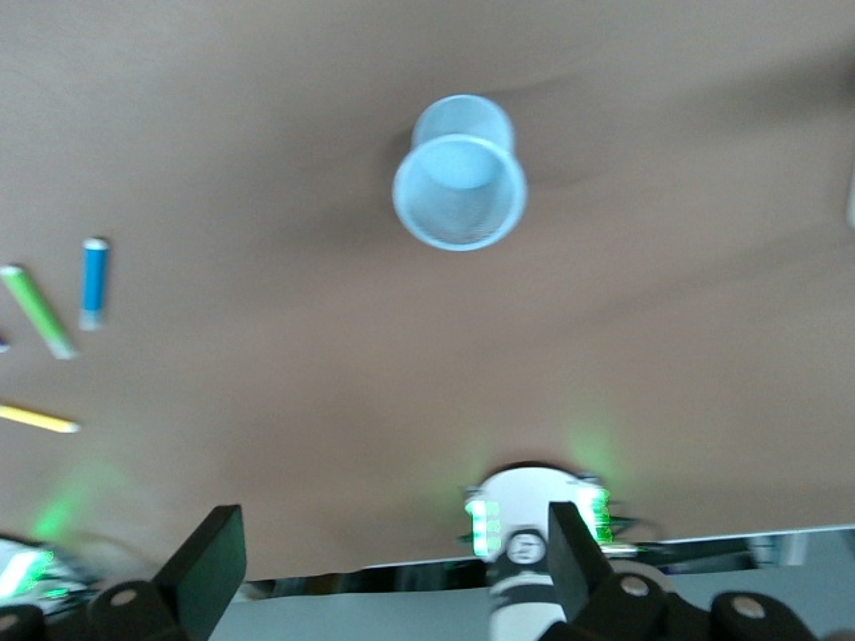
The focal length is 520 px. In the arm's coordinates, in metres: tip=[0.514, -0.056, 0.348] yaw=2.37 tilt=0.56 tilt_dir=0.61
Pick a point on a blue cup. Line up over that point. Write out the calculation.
Blue cup: at (458, 190)
Where the gripper would land: (458, 143)
Gap right in the image: about 0.002 m
Gap up in the image: about -0.040 m
Image right, in the arm's axes = (cos(yaw), sin(yaw)) = (cos(2.37), sin(2.37)) = (-0.717, 0.697)
Image up, in the arm's axes = (-sin(yaw), cos(yaw)) = (-0.697, -0.717)
Move = gap right * image right + gap up * image up = 0.002 * (-0.717, 0.697) + (-0.040) * (-0.697, -0.717) = (0.026, 0.030) m
New position = tip + move = (0.514, -0.056) + (0.026, 0.030) = (0.540, -0.026) m
Distance to move = sqrt(0.026^2 + 0.030^2) = 0.040 m
Lined up already (within 0.02 m)? 0.040 >= 0.02, so no
